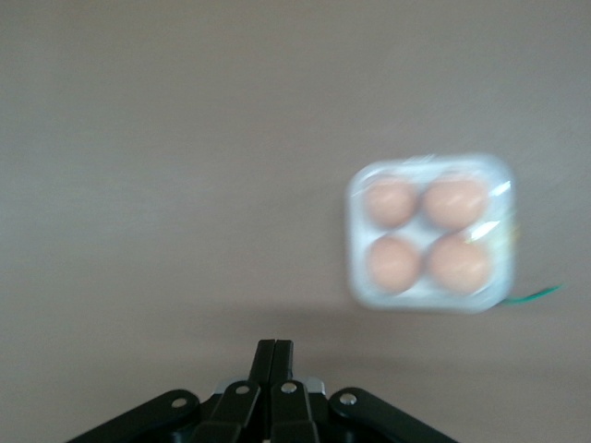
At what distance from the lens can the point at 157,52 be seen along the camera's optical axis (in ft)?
1.193

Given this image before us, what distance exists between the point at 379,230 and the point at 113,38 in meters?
0.351

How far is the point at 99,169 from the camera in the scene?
0.377 metres

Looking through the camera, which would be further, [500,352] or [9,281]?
[9,281]

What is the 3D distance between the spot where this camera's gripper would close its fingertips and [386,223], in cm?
12.6

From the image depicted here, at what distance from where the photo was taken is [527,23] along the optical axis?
270 mm

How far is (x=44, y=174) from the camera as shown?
15.69 inches

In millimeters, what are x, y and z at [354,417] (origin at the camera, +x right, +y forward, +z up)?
(16, 101, -54)

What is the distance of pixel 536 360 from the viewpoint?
25.9 cm

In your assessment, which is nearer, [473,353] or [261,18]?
[473,353]

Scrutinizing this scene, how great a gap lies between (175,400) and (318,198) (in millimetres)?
221

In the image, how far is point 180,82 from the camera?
0.354 metres

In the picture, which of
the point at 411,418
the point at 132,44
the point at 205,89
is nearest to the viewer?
the point at 411,418

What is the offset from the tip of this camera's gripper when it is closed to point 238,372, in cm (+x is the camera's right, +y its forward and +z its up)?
(-4.4, 15.9, -7.1)

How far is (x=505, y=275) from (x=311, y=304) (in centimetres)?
15.2

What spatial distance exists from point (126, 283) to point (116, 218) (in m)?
0.069

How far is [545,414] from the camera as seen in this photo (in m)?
0.255

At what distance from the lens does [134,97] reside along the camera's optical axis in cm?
36.9

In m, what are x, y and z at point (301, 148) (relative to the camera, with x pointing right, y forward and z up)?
(0.003, 0.316, 0.068)

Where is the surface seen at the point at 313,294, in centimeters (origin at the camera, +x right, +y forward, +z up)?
(1.3, 30.7, -5.9)

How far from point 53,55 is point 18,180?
14.8 cm

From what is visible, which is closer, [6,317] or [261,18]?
[261,18]

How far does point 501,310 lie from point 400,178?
127mm

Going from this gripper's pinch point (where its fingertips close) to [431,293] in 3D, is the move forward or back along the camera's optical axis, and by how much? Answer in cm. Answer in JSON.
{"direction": "forward", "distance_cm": 7.6}

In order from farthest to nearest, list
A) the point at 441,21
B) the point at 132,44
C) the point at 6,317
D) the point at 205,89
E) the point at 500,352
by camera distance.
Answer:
the point at 6,317, the point at 132,44, the point at 205,89, the point at 441,21, the point at 500,352

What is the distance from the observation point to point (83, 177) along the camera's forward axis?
383 millimetres

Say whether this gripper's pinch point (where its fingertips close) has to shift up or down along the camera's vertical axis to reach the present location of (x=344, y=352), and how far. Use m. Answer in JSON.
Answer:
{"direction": "down", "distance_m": 0.043}
